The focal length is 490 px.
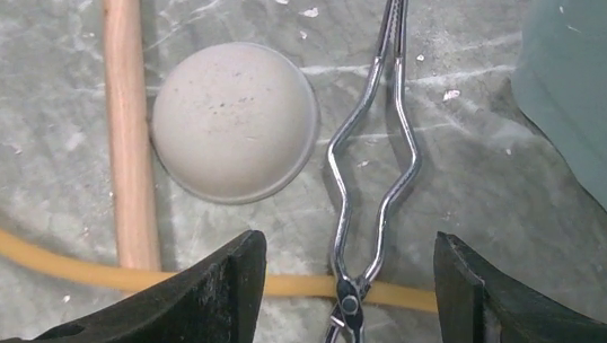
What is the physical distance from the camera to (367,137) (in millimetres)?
193

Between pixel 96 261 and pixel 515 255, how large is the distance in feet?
0.523

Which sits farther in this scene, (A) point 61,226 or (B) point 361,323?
(A) point 61,226

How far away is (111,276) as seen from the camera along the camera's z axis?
175 millimetres

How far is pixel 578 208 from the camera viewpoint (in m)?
0.178

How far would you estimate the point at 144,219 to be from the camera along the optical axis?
187 millimetres

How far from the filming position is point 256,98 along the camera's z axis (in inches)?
7.28

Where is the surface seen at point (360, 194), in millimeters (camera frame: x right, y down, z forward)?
(23, 9, 189)

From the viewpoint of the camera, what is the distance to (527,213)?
0.180 metres

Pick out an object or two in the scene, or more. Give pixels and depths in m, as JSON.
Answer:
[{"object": "stick", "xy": [129, 108], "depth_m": 0.194}, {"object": "white dome", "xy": [234, 120], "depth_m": 0.184}]

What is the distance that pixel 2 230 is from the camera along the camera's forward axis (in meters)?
0.189

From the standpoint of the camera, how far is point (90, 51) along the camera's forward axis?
21.4 cm

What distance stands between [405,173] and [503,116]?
1.84 inches

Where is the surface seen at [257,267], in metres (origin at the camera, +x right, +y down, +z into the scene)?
(-0.013, 0.028, 0.146)

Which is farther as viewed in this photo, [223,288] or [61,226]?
[61,226]

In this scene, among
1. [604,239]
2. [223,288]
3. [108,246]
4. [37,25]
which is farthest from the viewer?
[37,25]

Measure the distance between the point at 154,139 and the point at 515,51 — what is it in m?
0.148

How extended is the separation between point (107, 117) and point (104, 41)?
3.1cm
